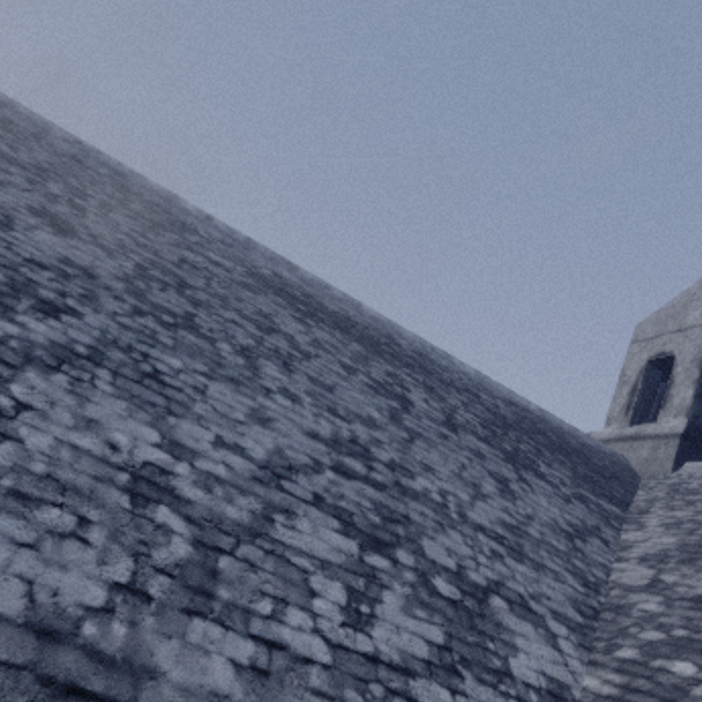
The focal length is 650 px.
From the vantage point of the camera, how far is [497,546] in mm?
6156

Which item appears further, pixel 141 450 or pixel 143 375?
pixel 143 375

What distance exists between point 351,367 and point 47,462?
4.53 metres

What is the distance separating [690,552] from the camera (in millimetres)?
7206

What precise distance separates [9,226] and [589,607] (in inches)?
253

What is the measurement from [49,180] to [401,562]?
18.6 ft

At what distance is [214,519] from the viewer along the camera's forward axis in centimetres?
407

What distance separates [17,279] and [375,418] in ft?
12.0

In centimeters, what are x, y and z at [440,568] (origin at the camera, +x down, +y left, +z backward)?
(179, -72, -524)

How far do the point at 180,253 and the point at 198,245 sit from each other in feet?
2.17

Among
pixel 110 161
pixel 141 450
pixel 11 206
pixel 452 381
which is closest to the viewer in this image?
pixel 141 450

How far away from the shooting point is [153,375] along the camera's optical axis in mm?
5032

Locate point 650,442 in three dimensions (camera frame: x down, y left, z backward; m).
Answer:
(1.63, -4.93, -11.54)

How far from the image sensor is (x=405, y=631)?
4310 mm

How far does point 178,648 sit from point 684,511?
7471 millimetres

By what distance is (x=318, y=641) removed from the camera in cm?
373

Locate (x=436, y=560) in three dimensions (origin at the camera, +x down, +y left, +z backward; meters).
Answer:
(1.74, -0.69, -5.30)

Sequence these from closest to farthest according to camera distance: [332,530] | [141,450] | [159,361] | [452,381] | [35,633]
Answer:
[35,633]
[141,450]
[332,530]
[159,361]
[452,381]

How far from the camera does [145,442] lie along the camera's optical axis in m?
4.29

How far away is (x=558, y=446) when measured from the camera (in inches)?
394

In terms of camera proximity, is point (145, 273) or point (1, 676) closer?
point (1, 676)

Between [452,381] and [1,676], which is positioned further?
[452,381]

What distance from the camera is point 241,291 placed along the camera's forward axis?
7.78m
